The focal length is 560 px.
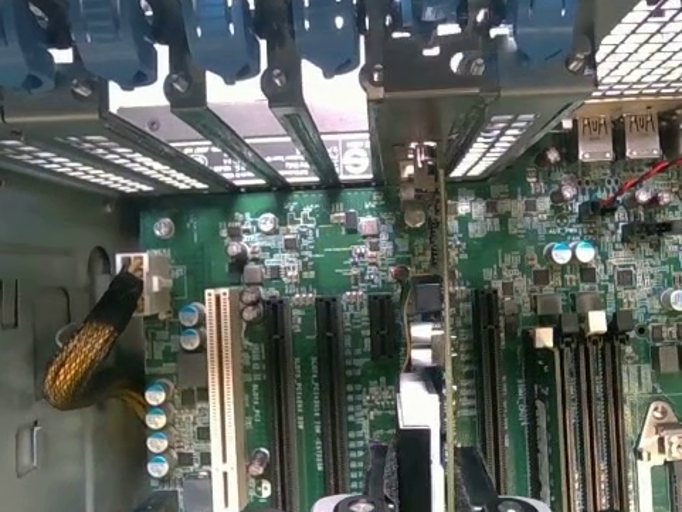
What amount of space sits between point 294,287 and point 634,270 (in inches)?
5.36

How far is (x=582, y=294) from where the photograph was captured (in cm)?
21.5

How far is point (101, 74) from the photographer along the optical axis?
0.110 meters

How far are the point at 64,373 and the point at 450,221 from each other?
14.3cm

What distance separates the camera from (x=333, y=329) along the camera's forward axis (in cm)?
22.0

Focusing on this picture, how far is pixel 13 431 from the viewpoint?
162 mm

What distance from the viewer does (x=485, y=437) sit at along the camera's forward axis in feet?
0.705

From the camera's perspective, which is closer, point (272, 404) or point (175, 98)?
point (175, 98)

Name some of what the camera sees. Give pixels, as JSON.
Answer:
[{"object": "gpu", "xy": [420, 394]}]

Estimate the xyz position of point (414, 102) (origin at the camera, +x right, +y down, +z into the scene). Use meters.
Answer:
(0.016, -0.033, 0.118)

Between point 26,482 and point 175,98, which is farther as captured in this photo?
point 26,482

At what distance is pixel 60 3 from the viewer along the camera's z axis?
0.109 meters

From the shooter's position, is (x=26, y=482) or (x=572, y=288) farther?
(x=572, y=288)

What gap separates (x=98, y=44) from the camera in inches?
4.13

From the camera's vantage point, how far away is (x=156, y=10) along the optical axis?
110 mm

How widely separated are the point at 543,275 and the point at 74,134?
6.67 inches

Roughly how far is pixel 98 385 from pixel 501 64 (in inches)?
6.26

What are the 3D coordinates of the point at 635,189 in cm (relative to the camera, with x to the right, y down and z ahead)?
(11.5, -2.6, 20.9)
